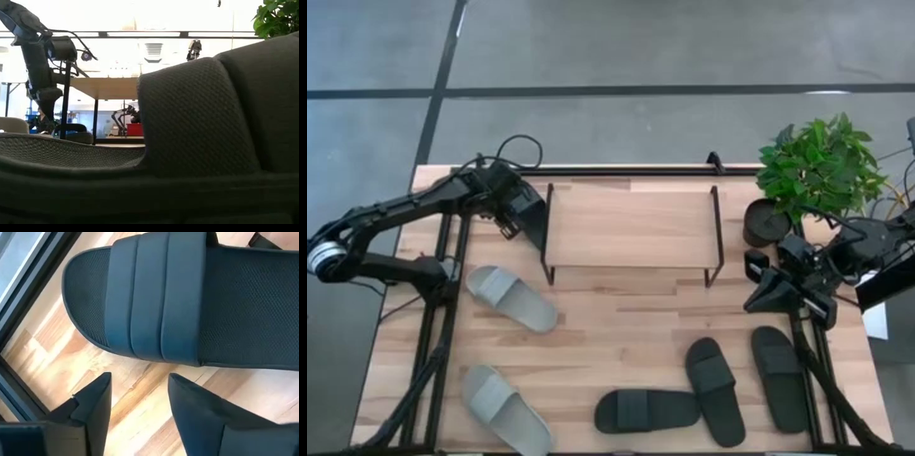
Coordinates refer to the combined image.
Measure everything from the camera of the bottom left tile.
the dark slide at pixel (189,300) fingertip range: 5.4 centimeters
